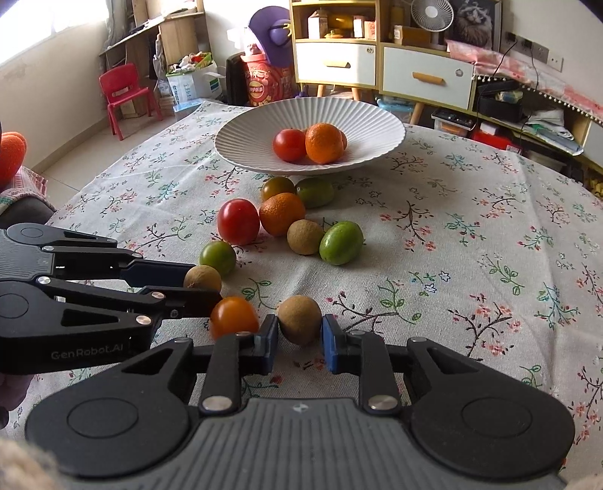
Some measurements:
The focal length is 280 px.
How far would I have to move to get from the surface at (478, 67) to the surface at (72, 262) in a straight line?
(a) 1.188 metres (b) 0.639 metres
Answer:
a
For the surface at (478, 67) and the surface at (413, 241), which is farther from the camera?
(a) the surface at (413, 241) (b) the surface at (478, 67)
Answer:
b
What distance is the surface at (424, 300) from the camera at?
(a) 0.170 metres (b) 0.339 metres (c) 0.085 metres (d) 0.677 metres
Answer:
a
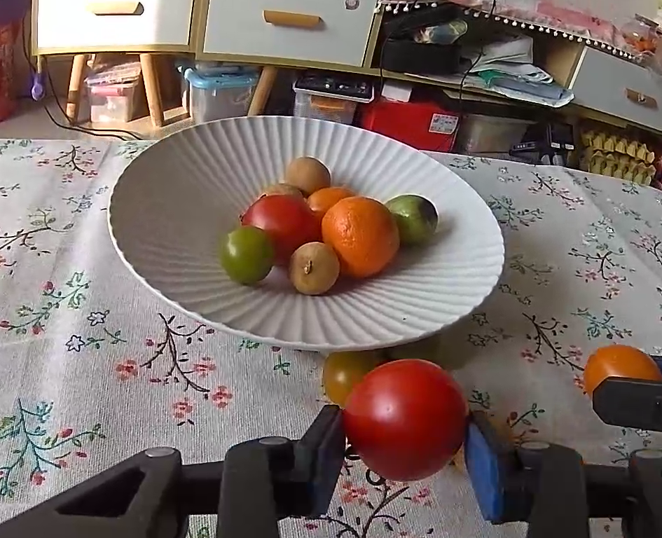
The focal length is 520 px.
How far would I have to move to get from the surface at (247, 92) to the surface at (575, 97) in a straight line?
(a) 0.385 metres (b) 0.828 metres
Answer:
b
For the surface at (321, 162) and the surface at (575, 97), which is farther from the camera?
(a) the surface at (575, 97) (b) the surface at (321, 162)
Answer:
a
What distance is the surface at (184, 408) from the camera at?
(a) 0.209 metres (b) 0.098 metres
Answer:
a
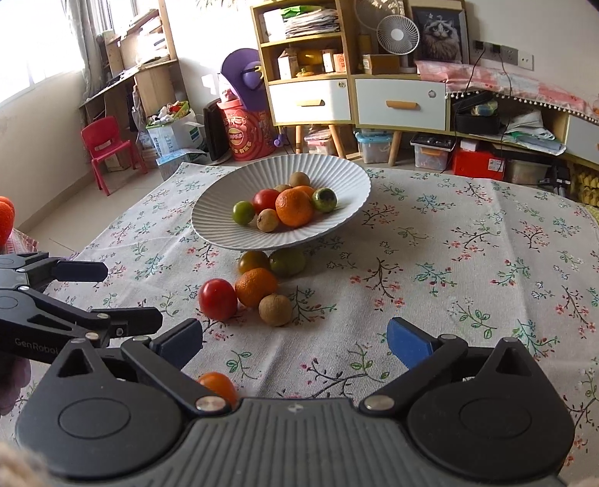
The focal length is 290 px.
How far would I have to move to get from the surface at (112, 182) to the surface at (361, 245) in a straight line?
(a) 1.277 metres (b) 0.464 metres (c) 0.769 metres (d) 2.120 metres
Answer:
d
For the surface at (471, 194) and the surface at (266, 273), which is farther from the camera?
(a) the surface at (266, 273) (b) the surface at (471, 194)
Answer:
b
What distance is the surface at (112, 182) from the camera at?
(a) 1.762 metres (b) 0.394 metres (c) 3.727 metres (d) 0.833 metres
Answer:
a
